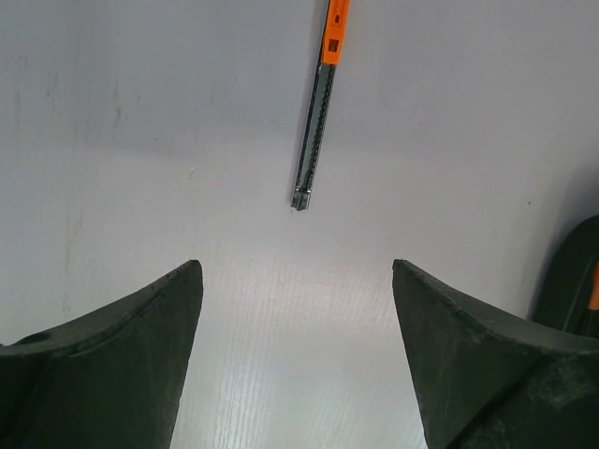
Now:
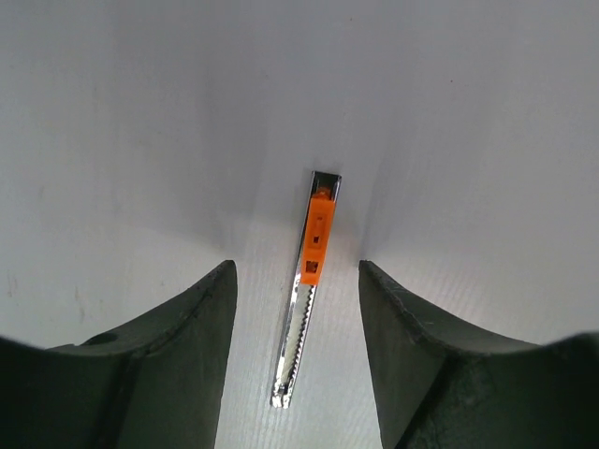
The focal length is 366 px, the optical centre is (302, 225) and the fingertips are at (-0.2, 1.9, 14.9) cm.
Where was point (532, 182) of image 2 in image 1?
out of view
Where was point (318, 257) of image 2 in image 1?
[338, 35]
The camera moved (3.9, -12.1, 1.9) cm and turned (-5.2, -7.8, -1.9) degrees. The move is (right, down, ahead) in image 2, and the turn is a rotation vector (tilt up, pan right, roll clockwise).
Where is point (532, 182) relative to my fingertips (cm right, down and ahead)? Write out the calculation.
In image 1: out of view, so can't triangulate
Estimated depth ≈ 13.6 cm
Right of the camera ≈ 8.7 cm
Down from the camera ≈ -1.6 cm
From the fingertips = (right, down, depth) - fingertips = (8.7, -1.6, 13.6) - (-0.2, 1.9, 14.9) = (8.9, -3.5, -1.3) cm
Between the fingers? no
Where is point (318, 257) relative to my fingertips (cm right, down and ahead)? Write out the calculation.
In image 1: (338, 35)
Lens distortion: small
Corrected for the turn = (338, 35) rotated by (5.2, 7.8, 1.9) degrees = (400, -13)
Disparity in y = -13 - 257 = -270 px
Pixels from centre = -13 - 225 = -238 px
Depth = (focal length * move down - pixels from centre * move ahead) / disparity = (366 * (-12.1) - (-238) * 1.9) / (-270) = (-4428.6 - (-452.2)) / (-270) = -3976.4 / (-270) = 14.7 cm
Right of the camera = (x - centre x) * depth / focal length = (318 - 302) * 14.7 / 366 = 0.6 cm
Down from the camera = (y - centre y) * depth / focal length = (257 - 225) * 14.7 / 366 = 1.3 cm
From the fingertips = (right, down, depth) - fingertips = (0.6, 1.3, 14.7) - (-0.2, 1.9, 14.9) = (0.8, -0.6, -0.2) cm
Between the fingers? yes
